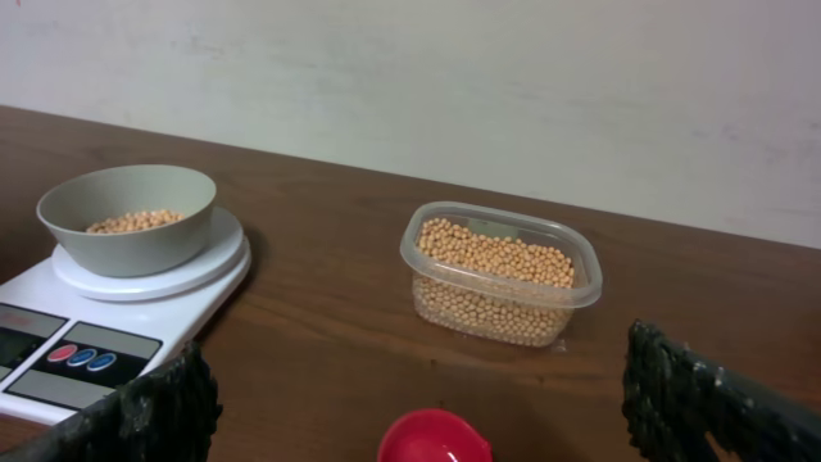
* **pre-approach end effector alignment for the scoop at (x=431, y=436):** 1 centimetre right and 14 centimetres down.
* **the scale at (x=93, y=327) side relative to gripper (left/right):** Left.
* **forward distance from fingertips along the gripper's pointing direction to the bowl at (x=109, y=193):** 26 centimetres.
* **forward distance from fingertips along the gripper's pointing direction to the scale:** 16 centimetres.
* **the bowl at (x=109, y=193) side relative to gripper (left/right):** Left.
